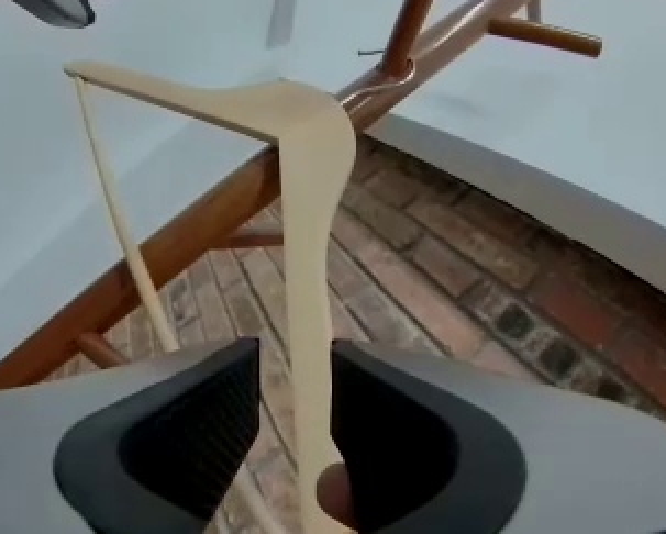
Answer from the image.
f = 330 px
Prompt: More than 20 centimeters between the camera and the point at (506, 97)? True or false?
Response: true

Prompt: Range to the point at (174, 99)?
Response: The distance from the camera to the point at (174, 99) is 18.5 centimeters.

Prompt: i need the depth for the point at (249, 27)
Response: Looking through the camera, the point at (249, 27) is about 71.4 centimeters away.

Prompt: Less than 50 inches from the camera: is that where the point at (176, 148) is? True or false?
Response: true

